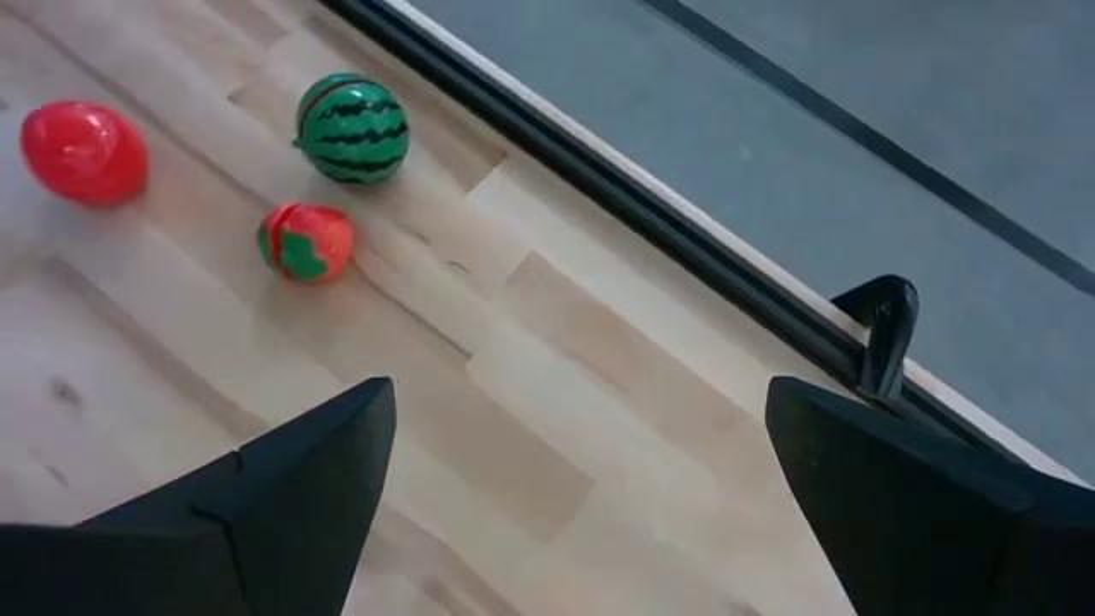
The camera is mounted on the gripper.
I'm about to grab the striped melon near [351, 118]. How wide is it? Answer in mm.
Approx. 59 mm.
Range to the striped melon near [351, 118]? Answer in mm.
Approx. 300 mm.
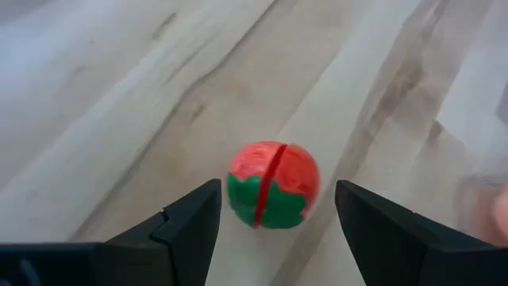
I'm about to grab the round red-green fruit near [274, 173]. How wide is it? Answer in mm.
Approx. 42 mm.
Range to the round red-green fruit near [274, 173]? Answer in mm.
Approx. 109 mm.
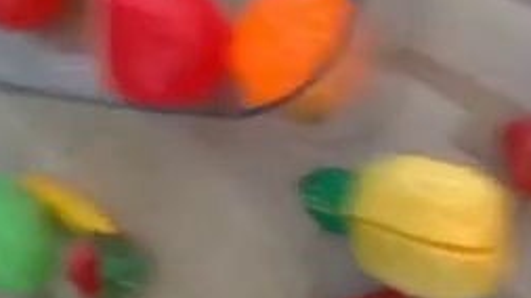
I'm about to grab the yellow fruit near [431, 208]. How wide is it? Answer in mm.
Approx. 54 mm.
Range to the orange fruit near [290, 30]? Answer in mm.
Approx. 250 mm.
